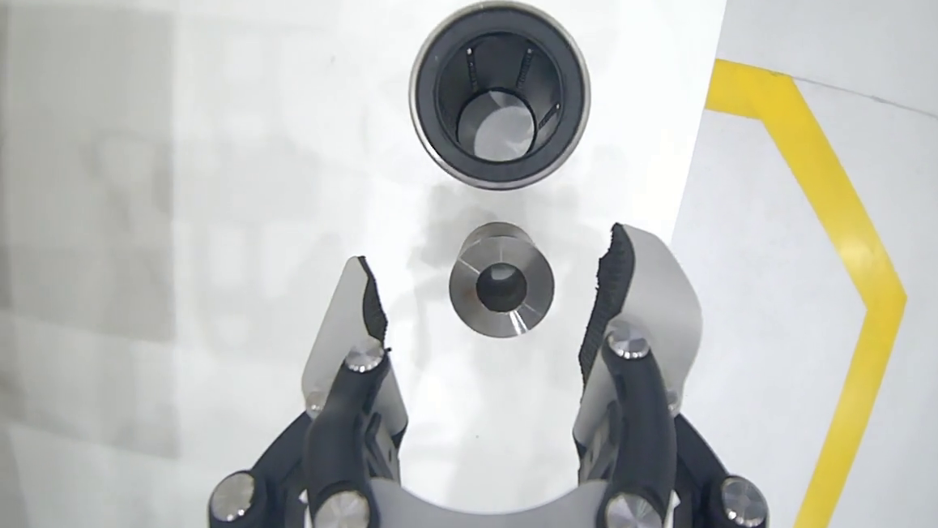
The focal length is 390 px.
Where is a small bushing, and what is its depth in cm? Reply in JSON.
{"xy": [504, 289], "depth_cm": 14.1}
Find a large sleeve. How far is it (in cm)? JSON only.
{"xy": [500, 108], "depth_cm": 17.3}
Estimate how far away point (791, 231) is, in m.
0.802
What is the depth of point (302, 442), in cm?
8.0
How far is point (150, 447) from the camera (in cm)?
20.6
